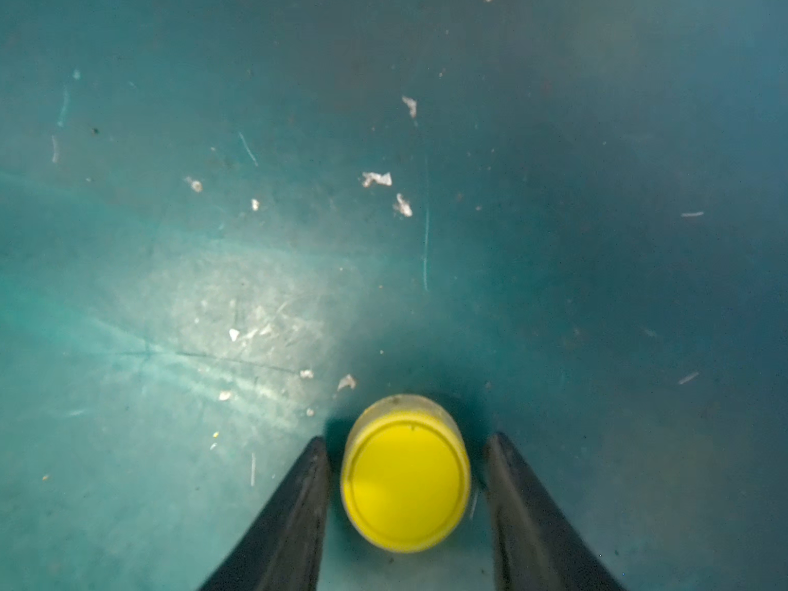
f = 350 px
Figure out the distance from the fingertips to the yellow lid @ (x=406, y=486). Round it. about 1 centimetre
